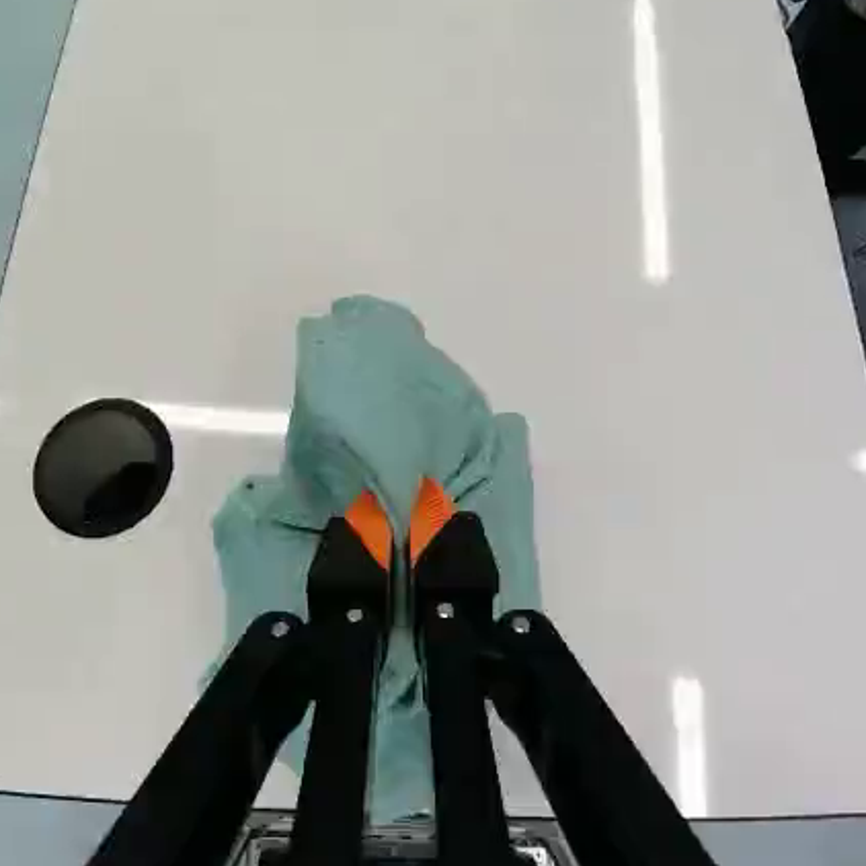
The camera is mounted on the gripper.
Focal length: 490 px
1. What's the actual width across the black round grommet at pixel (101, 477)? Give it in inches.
Somewhere near 3.5 inches.
